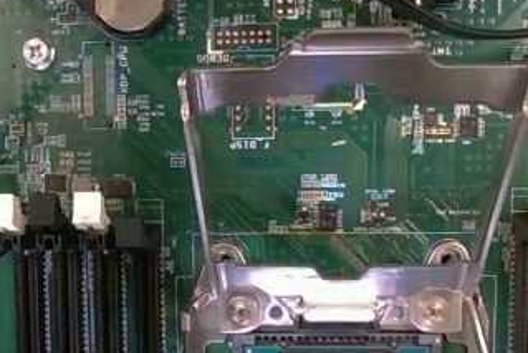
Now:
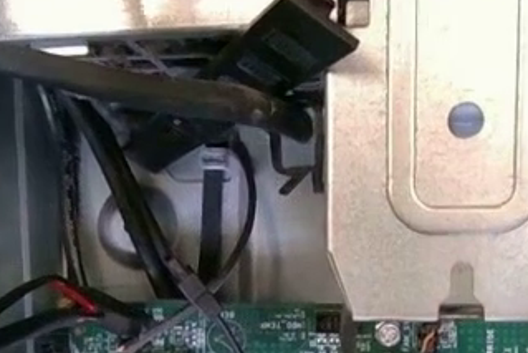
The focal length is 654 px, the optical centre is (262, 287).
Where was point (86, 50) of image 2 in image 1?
out of view
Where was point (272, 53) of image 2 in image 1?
out of view
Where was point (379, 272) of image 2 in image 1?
out of view
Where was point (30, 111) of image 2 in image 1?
out of view
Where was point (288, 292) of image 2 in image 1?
out of view
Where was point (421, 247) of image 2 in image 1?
out of view
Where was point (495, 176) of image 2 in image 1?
out of view
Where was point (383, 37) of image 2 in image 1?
out of view
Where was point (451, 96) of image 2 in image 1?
out of view
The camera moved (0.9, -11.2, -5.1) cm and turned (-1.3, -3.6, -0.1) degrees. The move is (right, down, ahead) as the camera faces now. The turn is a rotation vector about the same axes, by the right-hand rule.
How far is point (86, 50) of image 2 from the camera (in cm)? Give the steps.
In image 1: out of view, so can't triangulate
Estimated depth ≈ 12.7 cm
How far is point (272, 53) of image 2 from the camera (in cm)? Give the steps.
In image 1: out of view, so can't triangulate
Estimated depth ≈ 11.4 cm
